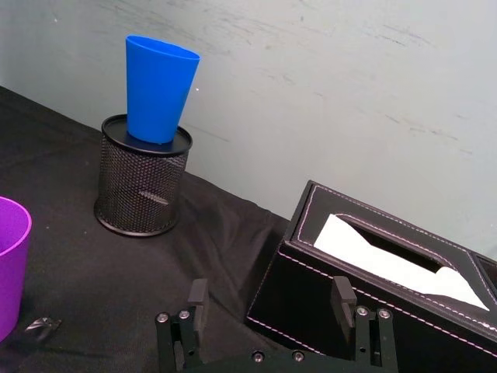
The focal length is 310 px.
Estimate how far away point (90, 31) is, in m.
0.726
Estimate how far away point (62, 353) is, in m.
0.196
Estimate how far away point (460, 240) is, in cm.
64.2
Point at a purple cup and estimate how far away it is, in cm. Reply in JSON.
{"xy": [14, 217], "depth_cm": 18.9}
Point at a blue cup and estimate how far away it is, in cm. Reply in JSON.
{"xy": [161, 69], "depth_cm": 24.3}
